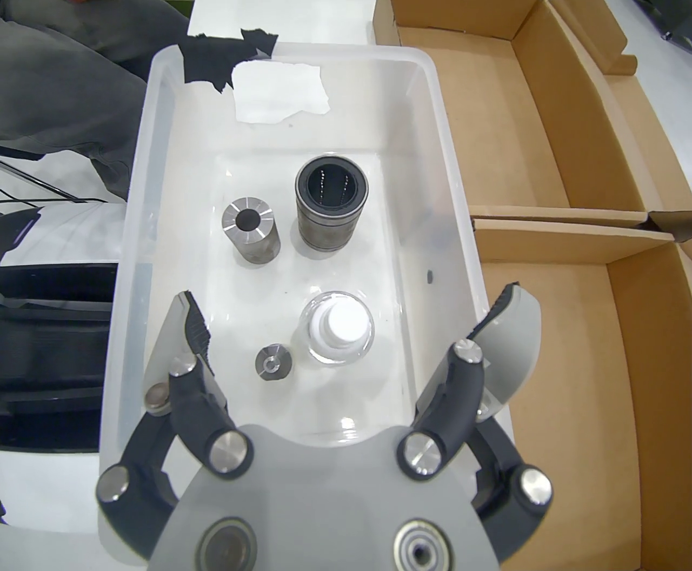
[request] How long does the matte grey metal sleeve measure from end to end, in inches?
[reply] 2.2 inches
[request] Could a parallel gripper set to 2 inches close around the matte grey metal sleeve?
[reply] yes
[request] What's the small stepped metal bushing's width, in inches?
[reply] 0.9 inches
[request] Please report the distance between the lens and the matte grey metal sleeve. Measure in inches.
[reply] 7.4 inches
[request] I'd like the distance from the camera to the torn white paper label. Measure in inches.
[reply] 8.2 inches
